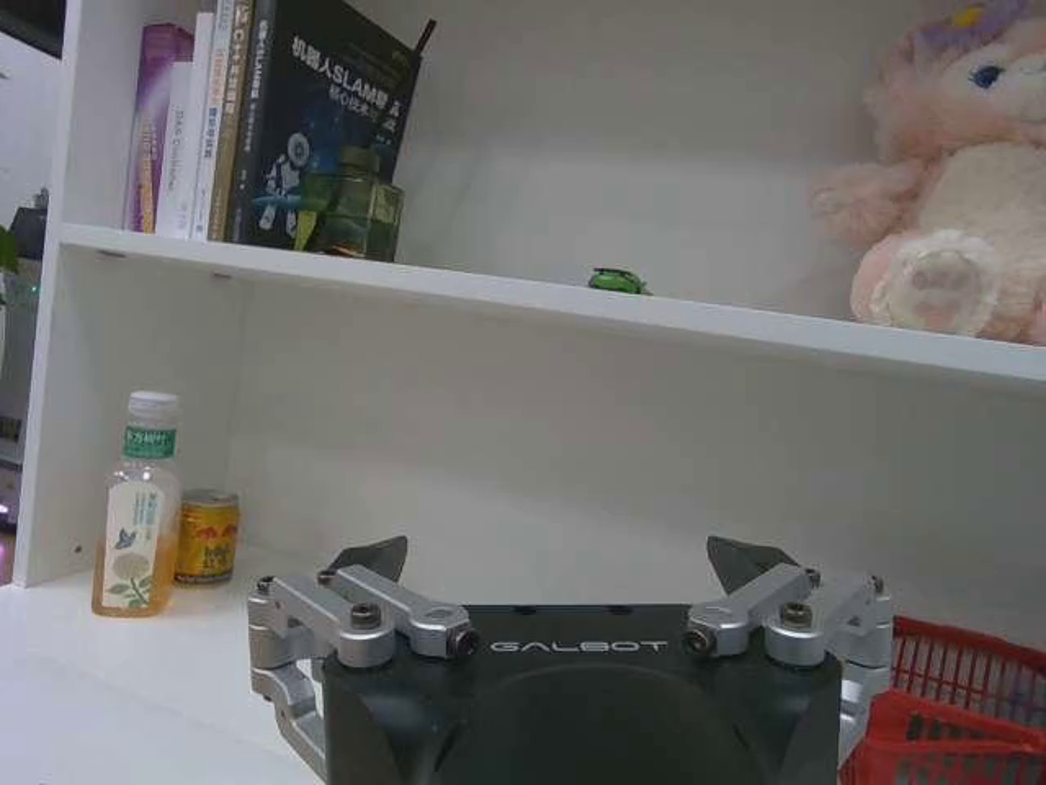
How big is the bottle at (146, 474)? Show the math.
Real size ≈ 20.4 cm
Endpoints: (129, 617), (157, 393)
Size in the image = √((157 − 129)² + (617 − 393)²) = 226 px
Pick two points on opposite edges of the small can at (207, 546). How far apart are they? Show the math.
Real size ≈ 9.3 cm
Endpoints: (204, 583), (212, 492)
Size in the image = √((212 − 204)² + (583 − 492)²) = 91 px
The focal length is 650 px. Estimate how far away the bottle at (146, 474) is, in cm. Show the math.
Depth = focal length × real size ÷ size in the image = 650 × 20.4 ÷ 226 = 58.7 cm
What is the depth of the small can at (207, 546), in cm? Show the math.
Depth = focal length × real size ÷ size in the image = 650 × 9.3 ÷ 91 = 66.4 cm
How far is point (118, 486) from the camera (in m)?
0.56
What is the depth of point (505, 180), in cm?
68.6
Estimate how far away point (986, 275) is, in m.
0.36
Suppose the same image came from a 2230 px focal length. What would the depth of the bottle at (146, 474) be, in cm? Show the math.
Depth = focal length × real size ÷ size in the image = 2230 × 20.4 ÷ 226 = 201.3 cm
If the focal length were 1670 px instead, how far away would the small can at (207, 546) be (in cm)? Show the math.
Depth = focal length × real size ÷ size in the image = 1670 × 9.3 ÷ 91 = 170.7 cm
